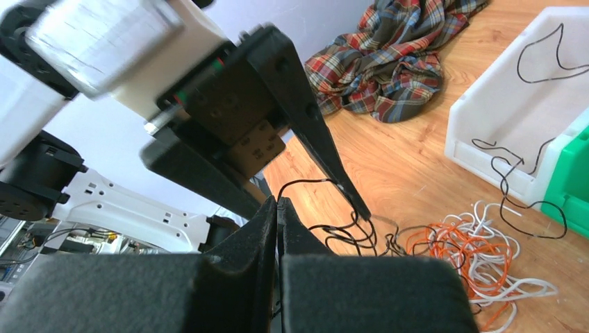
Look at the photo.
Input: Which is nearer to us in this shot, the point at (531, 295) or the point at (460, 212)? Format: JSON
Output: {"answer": "point at (531, 295)"}
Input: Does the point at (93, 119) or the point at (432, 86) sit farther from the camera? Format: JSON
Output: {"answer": "point at (93, 119)"}
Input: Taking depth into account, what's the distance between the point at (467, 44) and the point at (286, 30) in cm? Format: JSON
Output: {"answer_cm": 36.9}
